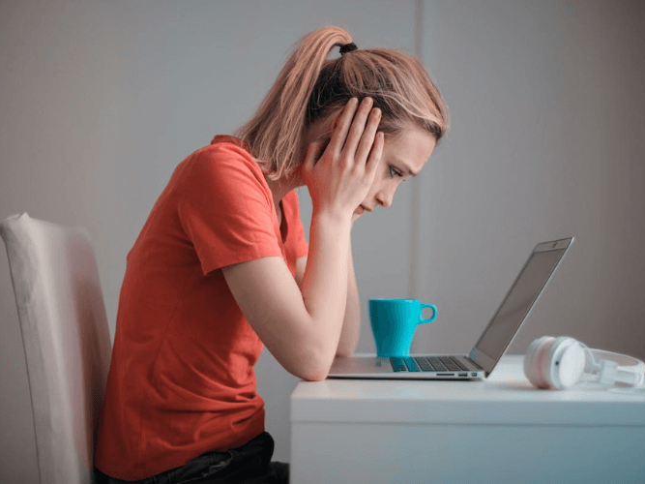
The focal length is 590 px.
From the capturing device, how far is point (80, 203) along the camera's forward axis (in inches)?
75.9

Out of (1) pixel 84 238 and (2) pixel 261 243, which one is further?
(1) pixel 84 238

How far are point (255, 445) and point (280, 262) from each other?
0.96 feet

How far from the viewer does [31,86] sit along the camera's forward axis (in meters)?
1.92

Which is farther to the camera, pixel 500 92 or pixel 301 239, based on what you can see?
pixel 500 92

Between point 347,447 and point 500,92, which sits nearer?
point 347,447

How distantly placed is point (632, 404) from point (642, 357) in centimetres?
138

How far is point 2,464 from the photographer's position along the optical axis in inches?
73.7

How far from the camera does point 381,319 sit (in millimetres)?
1044

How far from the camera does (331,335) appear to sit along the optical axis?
81cm

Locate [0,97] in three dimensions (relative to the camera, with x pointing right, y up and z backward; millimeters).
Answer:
(-1026, 461, -1911)

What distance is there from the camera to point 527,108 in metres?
1.90

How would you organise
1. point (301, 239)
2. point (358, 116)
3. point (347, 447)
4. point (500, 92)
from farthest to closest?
point (500, 92) → point (301, 239) → point (358, 116) → point (347, 447)

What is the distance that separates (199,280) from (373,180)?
331 millimetres

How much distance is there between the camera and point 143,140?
6.36 ft

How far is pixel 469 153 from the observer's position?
1.93m

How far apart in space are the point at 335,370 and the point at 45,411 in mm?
384

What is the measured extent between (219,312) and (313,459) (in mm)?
314

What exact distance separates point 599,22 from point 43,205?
186 cm

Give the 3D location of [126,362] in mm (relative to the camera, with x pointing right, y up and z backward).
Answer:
(-286, -175, -870)

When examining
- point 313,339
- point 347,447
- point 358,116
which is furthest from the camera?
point 358,116

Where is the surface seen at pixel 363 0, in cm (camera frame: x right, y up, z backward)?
(13, 79, -195)

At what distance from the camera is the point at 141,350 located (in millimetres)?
860
